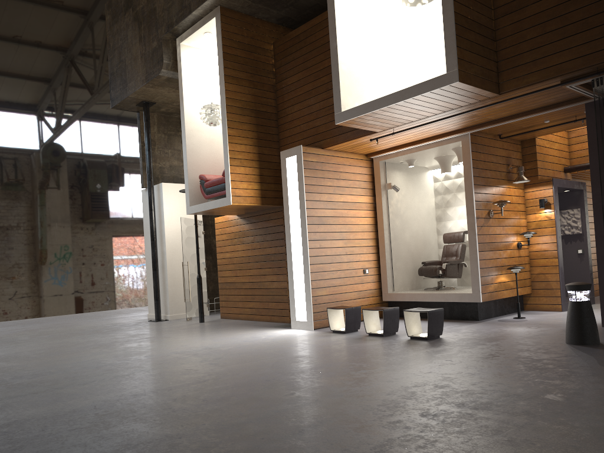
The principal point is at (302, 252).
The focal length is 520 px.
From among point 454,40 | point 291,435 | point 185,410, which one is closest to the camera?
point 291,435

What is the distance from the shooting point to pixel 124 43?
38.4 feet

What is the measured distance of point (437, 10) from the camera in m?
8.09

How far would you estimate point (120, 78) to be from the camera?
1193 centimetres

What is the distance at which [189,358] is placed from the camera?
660 cm

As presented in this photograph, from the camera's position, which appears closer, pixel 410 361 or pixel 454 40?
pixel 410 361

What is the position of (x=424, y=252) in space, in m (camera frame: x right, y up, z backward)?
(2.46, 0.00, -10.46)

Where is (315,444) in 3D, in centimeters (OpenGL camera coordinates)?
(8, -117, -319)

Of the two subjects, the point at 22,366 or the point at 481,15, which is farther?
the point at 22,366

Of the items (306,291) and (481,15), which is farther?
(306,291)

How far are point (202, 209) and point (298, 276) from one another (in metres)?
2.41

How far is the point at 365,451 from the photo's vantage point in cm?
302

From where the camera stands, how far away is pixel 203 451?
3.19 m

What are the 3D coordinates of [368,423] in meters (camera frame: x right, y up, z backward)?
(0.45, -1.15, -3.53)

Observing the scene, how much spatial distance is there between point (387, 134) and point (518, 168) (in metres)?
2.56

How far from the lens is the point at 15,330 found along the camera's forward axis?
12147 mm

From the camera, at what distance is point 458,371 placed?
4.93 metres

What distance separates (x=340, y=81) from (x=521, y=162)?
4.03 meters

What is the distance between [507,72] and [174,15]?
21.1 ft

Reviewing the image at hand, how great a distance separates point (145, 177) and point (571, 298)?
32.6 ft

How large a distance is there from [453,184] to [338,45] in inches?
168

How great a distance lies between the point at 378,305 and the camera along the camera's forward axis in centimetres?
973

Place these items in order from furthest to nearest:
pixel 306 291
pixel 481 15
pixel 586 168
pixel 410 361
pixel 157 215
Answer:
1. pixel 157 215
2. pixel 586 168
3. pixel 306 291
4. pixel 481 15
5. pixel 410 361
